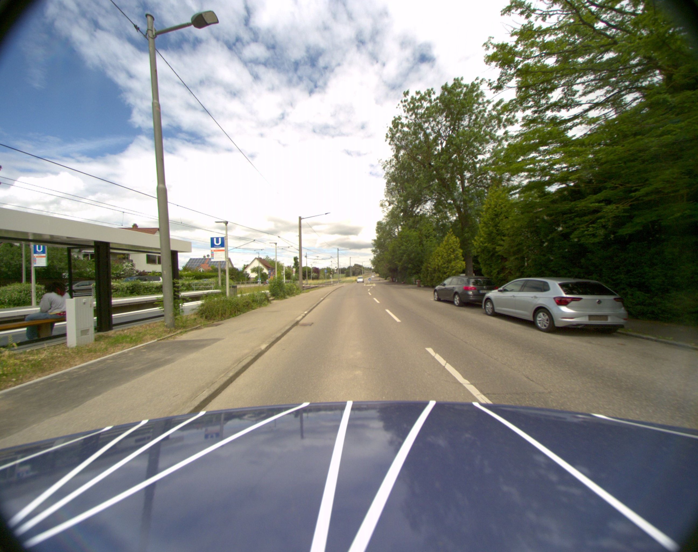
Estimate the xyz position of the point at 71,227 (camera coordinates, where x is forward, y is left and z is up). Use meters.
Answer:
(5.66, 6.43, 1.18)

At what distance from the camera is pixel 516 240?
12.7 m

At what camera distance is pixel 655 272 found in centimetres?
711

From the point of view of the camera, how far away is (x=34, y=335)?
18.1 ft

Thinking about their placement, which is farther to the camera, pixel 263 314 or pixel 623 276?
pixel 263 314

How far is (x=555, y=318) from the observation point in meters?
6.02

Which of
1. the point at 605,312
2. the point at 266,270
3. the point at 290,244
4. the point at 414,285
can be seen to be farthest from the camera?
the point at 266,270

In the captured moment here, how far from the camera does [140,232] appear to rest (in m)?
39.3

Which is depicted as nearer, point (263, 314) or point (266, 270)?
point (263, 314)

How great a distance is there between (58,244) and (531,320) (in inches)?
470

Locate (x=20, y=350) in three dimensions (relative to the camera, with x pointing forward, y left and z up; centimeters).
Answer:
(491, 661, -143)

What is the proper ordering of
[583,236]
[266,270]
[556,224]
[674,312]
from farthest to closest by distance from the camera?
[266,270] → [556,224] → [583,236] → [674,312]

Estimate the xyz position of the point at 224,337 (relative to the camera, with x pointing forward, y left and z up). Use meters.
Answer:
(6.94, 3.55, -1.66)

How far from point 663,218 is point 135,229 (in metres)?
54.8

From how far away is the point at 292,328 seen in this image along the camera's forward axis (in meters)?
7.83

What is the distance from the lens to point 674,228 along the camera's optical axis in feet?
20.2

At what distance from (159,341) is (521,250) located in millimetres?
15426

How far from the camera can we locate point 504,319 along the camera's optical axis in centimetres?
891

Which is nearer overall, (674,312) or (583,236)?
(674,312)

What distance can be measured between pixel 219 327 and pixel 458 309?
33.3 feet

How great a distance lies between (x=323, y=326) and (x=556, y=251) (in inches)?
400

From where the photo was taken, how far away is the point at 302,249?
2899 cm

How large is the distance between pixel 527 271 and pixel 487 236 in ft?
12.3
